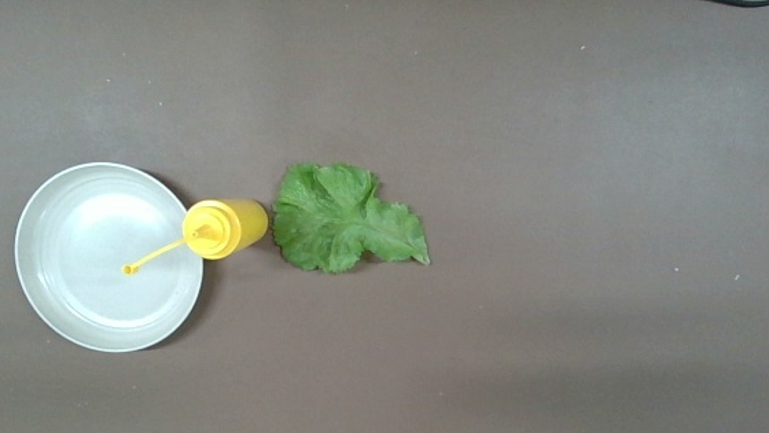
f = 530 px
How far is the green lettuce leaf located at column 331, row 217 away from the cream-white plate located at column 99, row 215?
Options: 46 cm | 25 cm

25 cm

Estimate the green lettuce leaf located at column 331, row 217's real width, not how big it looks in the image.
Options: 10 cm | 30 cm | 17 cm | 52 cm

10 cm

Can you estimate how long the green lettuce leaf located at column 331, row 217 is?
Options: 9 cm | 15 cm

15 cm

